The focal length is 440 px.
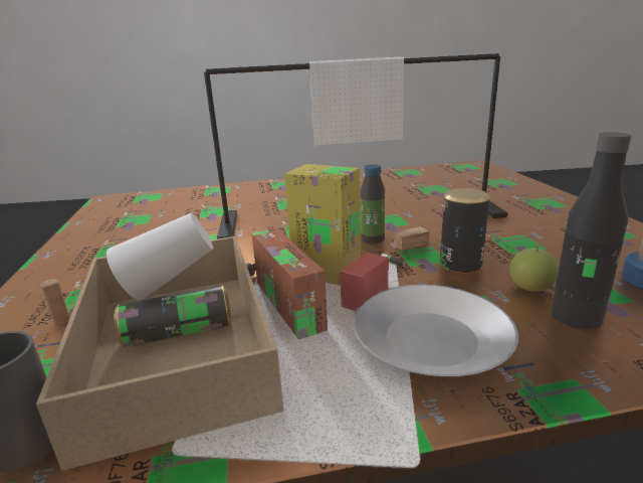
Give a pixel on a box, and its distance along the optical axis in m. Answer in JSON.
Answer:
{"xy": [290, 282], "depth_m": 0.524}

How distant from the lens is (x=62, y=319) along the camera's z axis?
604 mm

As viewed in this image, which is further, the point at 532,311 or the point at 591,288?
the point at 532,311

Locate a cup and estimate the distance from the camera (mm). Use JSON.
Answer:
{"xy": [158, 256], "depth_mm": 518}

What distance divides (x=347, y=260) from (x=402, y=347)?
0.183 meters

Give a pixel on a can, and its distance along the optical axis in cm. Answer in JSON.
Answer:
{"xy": [464, 229], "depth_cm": 65.5}

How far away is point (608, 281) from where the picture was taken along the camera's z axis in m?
0.516

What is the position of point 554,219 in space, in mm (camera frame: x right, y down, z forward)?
(465, -43, 880)

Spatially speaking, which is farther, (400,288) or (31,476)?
(400,288)

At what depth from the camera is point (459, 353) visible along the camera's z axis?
1.644 ft

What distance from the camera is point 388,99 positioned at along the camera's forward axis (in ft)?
2.802

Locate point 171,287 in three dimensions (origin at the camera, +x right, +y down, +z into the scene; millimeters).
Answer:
(-228, 69, 667)

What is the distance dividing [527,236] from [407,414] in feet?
1.685

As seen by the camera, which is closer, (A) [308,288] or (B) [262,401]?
(B) [262,401]

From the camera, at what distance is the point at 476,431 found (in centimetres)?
40.6

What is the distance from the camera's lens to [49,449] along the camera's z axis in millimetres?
407

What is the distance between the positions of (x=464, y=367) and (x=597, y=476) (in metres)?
0.930

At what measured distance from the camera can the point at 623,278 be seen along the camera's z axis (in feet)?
2.109

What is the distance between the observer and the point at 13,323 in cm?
61.6

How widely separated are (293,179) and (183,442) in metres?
0.370
